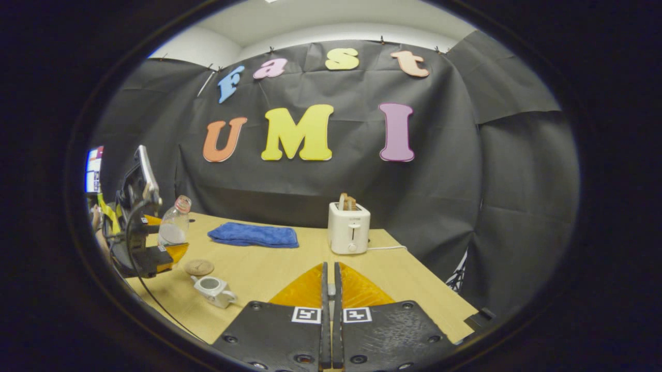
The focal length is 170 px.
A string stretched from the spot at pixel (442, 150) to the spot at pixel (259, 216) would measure 95.3 cm.
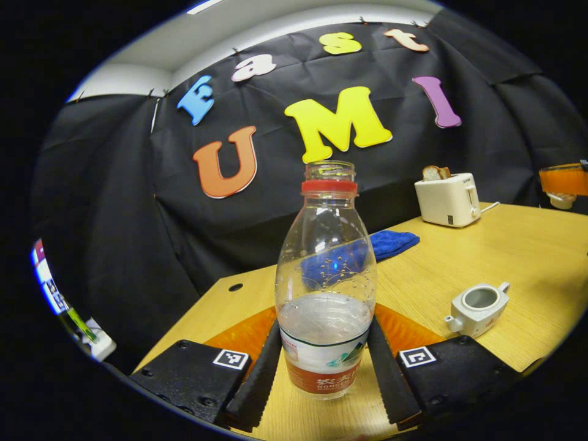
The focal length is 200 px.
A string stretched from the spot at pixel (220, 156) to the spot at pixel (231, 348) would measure 76.3 cm.
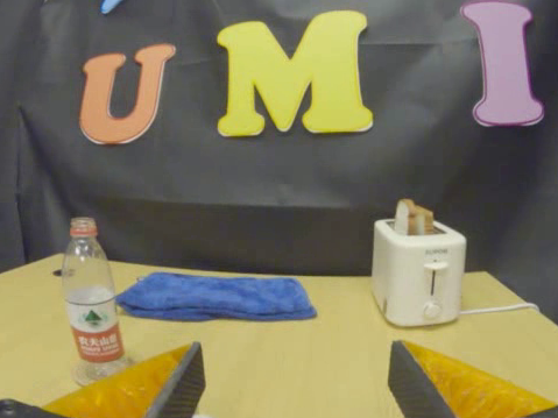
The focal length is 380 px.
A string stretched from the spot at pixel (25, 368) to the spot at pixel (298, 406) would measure 37.8 cm.
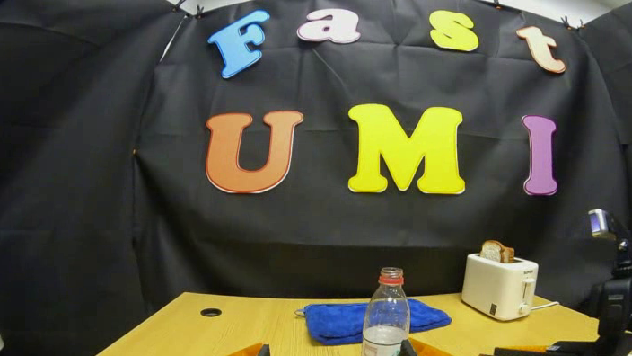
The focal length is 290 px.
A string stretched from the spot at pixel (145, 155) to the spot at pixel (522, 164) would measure 117.9 cm.
